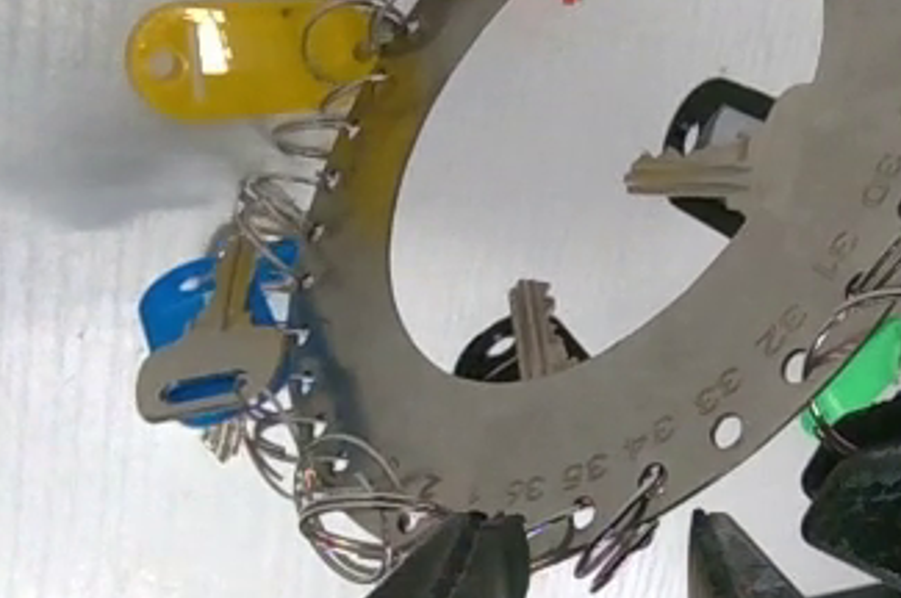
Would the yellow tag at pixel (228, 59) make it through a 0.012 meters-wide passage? no
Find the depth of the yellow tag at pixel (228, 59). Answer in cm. 23.2 centimeters
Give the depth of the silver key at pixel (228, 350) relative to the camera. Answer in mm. 198 millimeters
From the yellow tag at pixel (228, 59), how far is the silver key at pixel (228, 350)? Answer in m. 0.068 meters
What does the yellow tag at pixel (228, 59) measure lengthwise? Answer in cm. 4.6 centimeters
